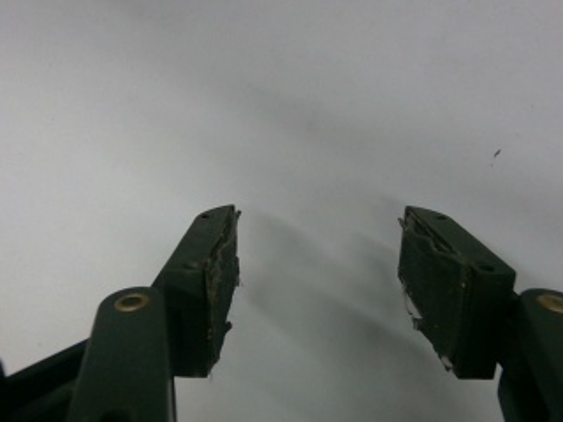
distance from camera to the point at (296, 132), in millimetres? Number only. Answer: 133
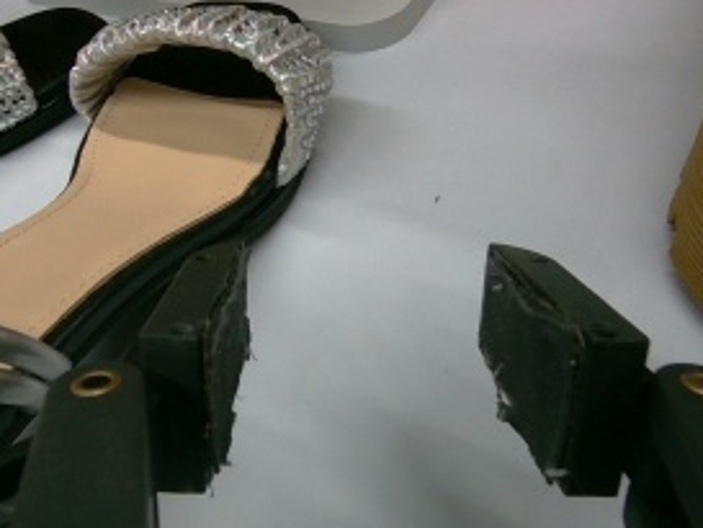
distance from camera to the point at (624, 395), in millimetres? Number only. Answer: 70
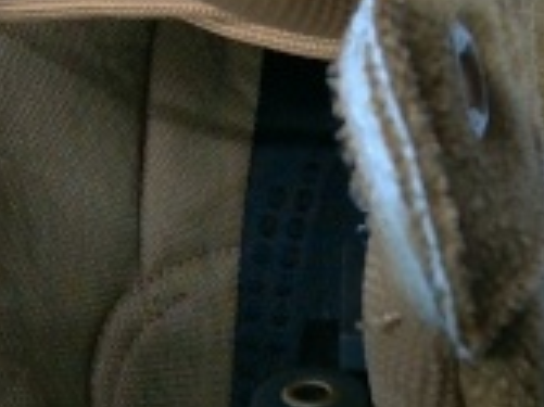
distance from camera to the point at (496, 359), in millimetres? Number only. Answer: 65
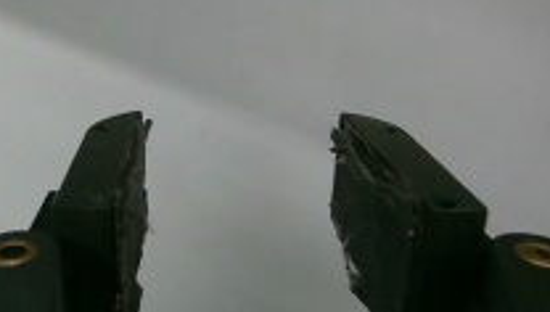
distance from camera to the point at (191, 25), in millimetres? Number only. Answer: 177
